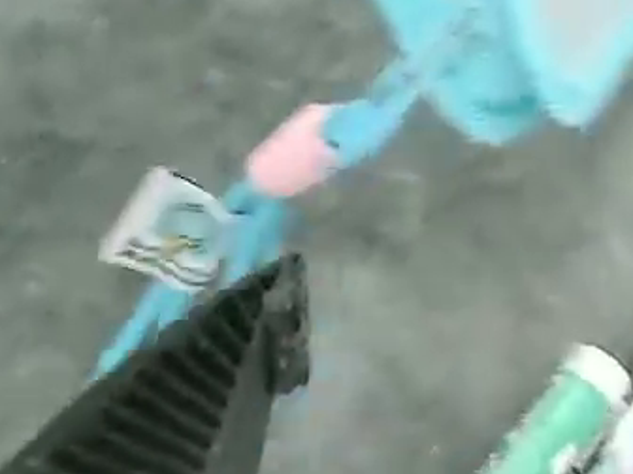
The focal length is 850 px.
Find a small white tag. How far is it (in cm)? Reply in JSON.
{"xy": [170, 232], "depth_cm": 24.7}
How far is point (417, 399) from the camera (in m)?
0.258
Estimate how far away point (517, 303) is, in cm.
28.2
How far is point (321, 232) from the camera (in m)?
0.265
